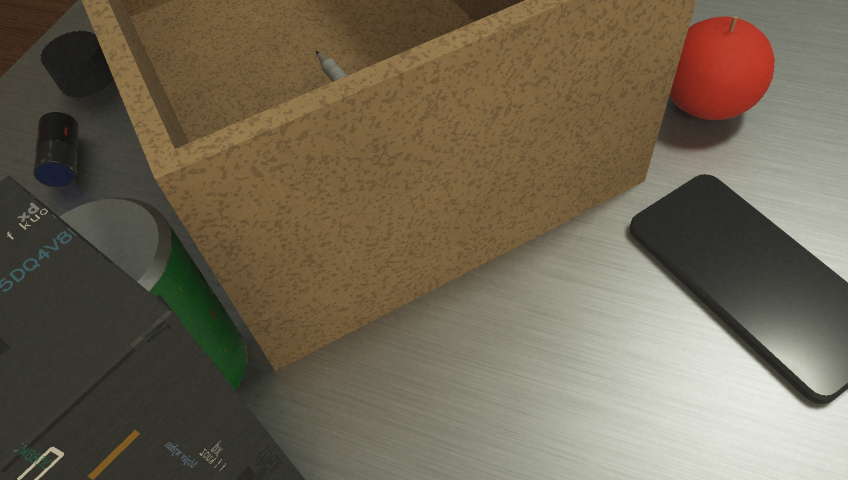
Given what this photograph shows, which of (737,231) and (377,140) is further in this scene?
(737,231)

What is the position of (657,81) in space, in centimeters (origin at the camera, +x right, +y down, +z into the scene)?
(12.5, -8.5, 36.8)

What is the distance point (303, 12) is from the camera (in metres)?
0.571

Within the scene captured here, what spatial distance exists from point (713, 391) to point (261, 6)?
0.456 meters

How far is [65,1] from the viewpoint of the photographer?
2.014 metres

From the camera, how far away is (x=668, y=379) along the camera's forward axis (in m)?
0.369

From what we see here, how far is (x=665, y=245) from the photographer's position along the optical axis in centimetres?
40.7

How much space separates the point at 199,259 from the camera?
439mm

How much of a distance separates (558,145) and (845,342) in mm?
184

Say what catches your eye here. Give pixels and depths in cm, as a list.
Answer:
- cap (77, 64): 51.6 cm
- phone (754, 281): 38.9 cm

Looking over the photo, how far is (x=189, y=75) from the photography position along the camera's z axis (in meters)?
0.537

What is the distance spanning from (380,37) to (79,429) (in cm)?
43.6

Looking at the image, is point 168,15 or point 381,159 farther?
point 168,15

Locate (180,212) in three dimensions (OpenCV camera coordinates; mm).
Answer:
(-95, -11, 269)

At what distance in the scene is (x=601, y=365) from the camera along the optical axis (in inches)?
14.82

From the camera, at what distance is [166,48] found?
558 millimetres

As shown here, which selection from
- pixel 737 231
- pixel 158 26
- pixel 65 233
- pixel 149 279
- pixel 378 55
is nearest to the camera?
pixel 65 233

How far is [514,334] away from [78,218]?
0.231 m
